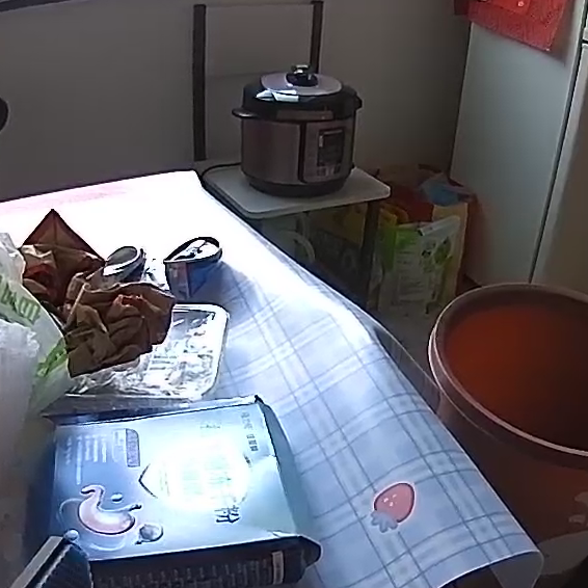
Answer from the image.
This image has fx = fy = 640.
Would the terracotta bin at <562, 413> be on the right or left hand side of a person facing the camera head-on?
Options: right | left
left

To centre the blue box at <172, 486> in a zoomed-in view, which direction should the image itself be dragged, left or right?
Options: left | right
right

